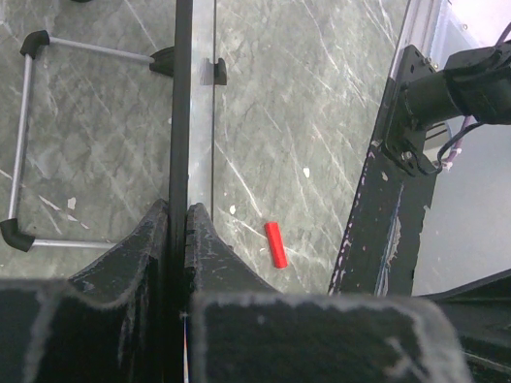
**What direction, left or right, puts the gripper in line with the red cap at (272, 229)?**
My answer: right.

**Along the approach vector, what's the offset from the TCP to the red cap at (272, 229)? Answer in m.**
Looks like 0.113 m.

